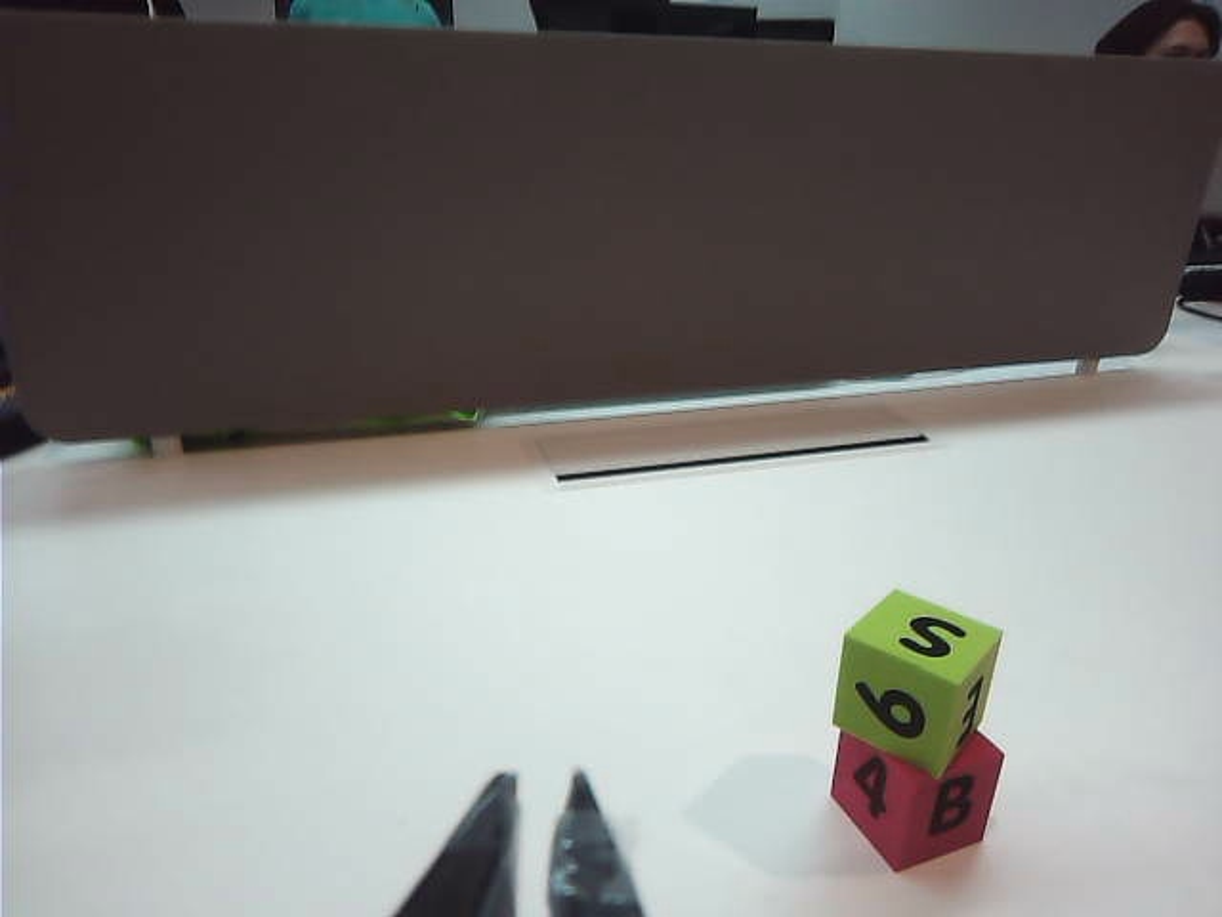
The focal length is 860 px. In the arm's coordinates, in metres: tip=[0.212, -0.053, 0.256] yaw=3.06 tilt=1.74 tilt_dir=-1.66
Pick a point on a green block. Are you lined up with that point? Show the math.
Green block: pixel (915, 679)
Going straight down, the gripper lands: below the image
Error right in the image ≈ 0.126 m
Error up in the image ≈ 0.233 m
Image right, in the arm's axes = (cos(yaw), sin(yaw)) = (cos(3.06), sin(3.06)) = (-0.997, 0.082)
Image up, in the arm's axes = (-sin(yaw), cos(yaw)) = (-0.082, -0.997)
Move = error right × image right + error up × image up = 0.126 × (-0.997, 0.082) + 0.233 × (-0.082, -0.997) = (-0.145, -0.222) m
Goal = tip + move = (0.212, -0.053) + (-0.145, -0.222) = (0.067, -0.275) m
Length of the move = √((-0.145)² + (-0.222)²) = 0.265 m
Lined up (within 0.02 m)? 0.265 ≥ 0.02, so no
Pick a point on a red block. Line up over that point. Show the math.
Red block: pixel (915, 799)
Going straight down, the gripper lands: below the image
Error right in the image ≈ 0.129 m
Error up in the image ≈ 0.224 m
Image right, in the arm's axes = (cos(yaw), sin(yaw)) = (cos(3.06), sin(3.06)) = (-0.997, 0.082)
Image up, in the arm's axes = (-sin(yaw), cos(yaw)) = (-0.082, -0.997)
Move = error right × image right + error up × image up = 0.129 × (-0.997, 0.082) + 0.224 × (-0.082, -0.997) = (-0.147, -0.213) m
Goal = tip + move = (0.212, -0.053) + (-0.147, -0.213) = (0.065, -0.266) m
Length of the move = √((-0.147)² + (-0.213)²) = 0.259 m
Lined up already (within 0.02 m)? 0.259 ≥ 0.02, so no
